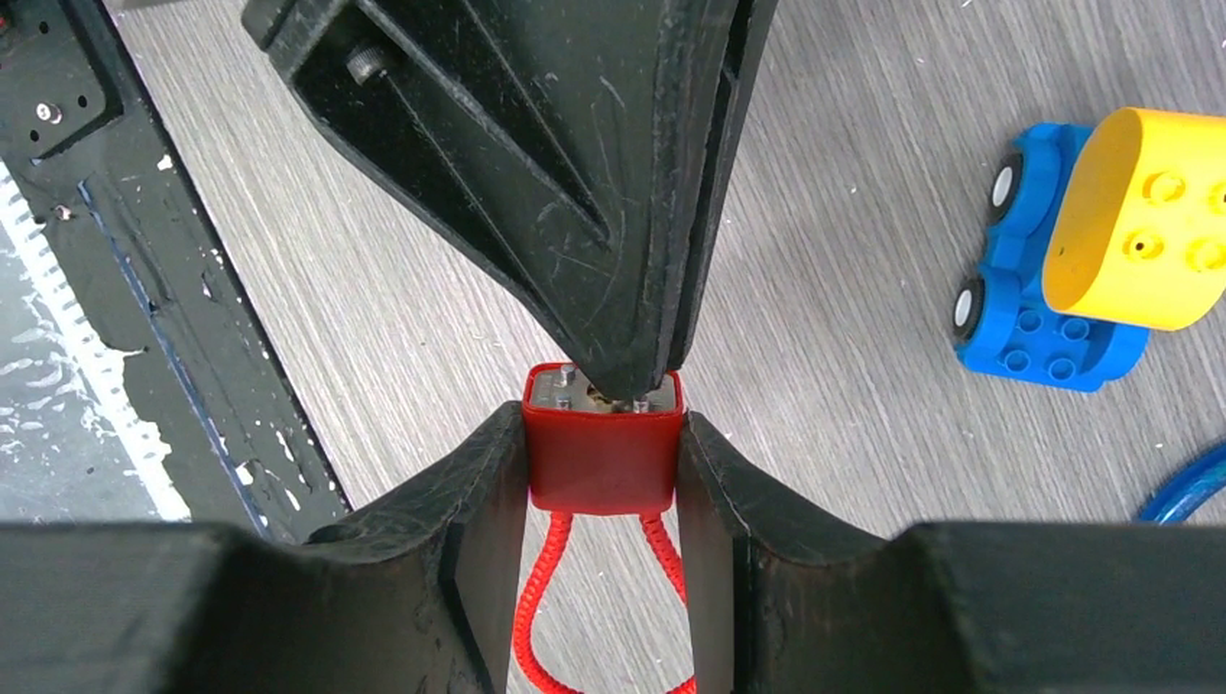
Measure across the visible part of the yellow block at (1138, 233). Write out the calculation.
True span ~ 6.3 cm
Edges: (1129, 324), (1151, 110)
Span in pixels = sqrt((1151 - 1129)**2 + (324 - 110)**2) = 215 px
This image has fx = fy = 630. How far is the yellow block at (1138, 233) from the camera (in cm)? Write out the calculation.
Distance from the camera = focal length * true span / span in pixels = 630 * 6.3 / 215 = 18.5 cm
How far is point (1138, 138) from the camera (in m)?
0.18
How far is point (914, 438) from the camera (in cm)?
27.7
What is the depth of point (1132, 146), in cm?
17.8
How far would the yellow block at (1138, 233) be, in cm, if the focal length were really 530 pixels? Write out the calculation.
Distance from the camera = focal length * true span / span in pixels = 530 * 6.3 / 215 = 15.5 cm
